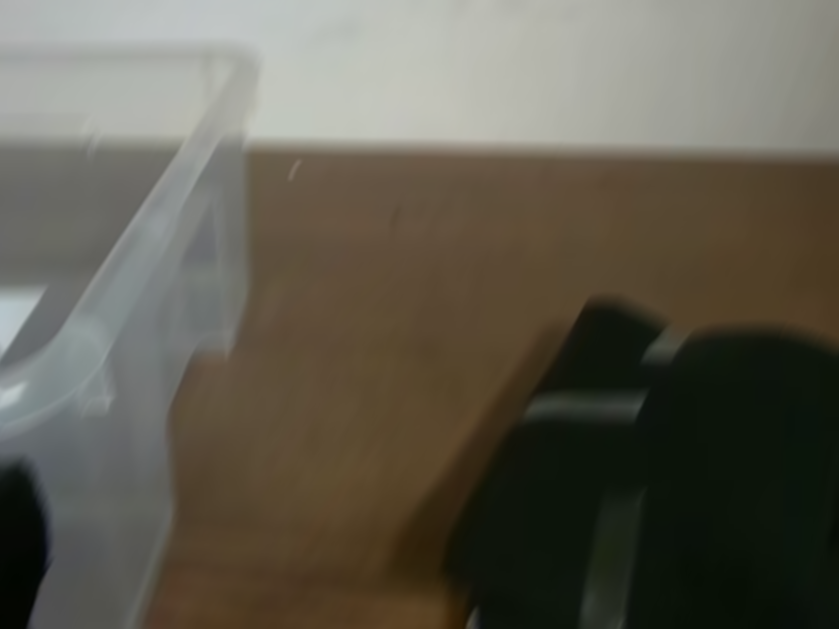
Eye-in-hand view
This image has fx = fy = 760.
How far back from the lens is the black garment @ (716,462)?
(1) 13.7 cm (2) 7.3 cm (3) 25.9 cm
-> 3
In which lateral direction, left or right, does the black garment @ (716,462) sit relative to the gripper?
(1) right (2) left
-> 1
